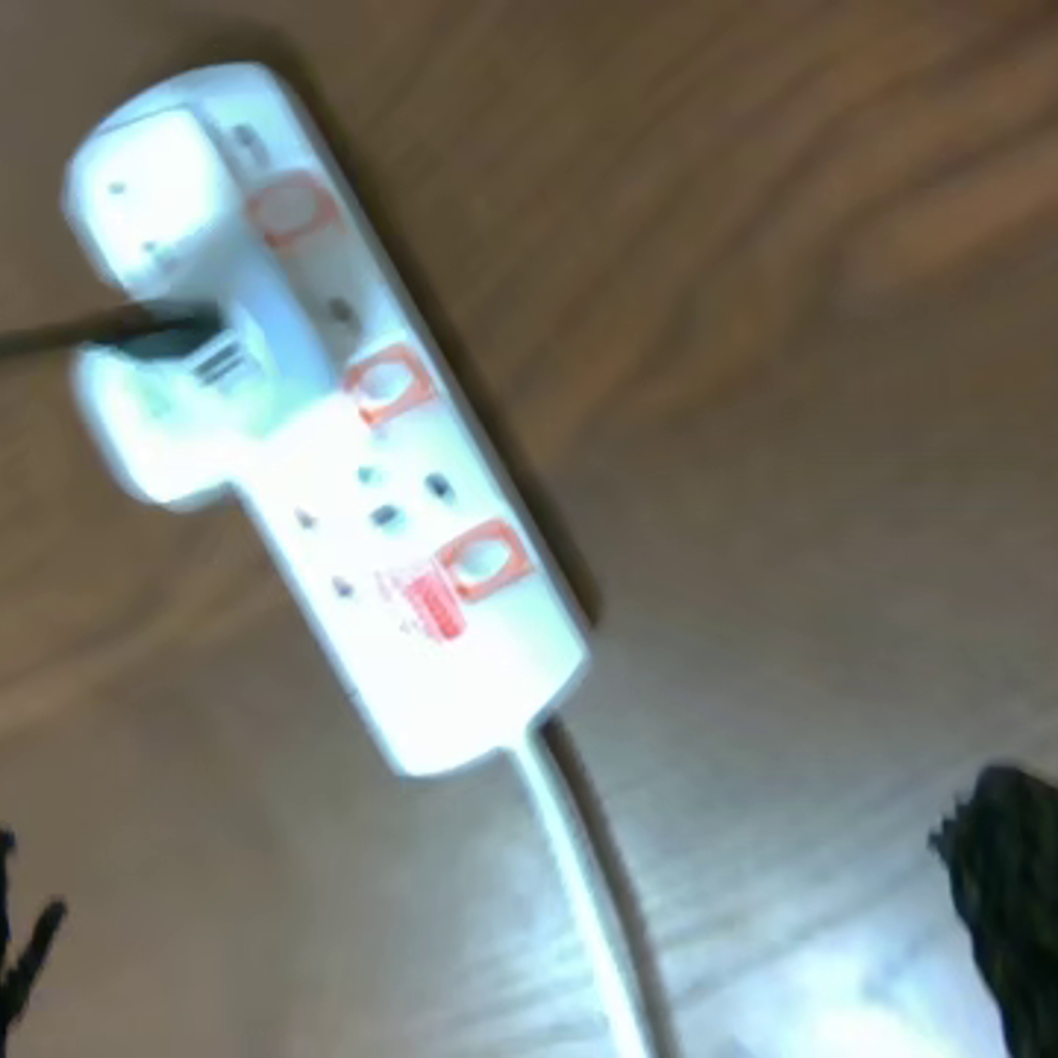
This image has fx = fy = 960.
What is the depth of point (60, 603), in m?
0.331
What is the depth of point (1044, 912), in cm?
7.3
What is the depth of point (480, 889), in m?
0.302
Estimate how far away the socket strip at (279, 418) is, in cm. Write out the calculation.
Real size ≈ 20.7 cm
Endpoints: (114, 116), (468, 763)
Size in pixels = √((468 − 114)² + (763 − 116)²) = 738 px
Distance = focal length × real size / size in pixels = 960 × 20.7 / 738 = 26.9 cm
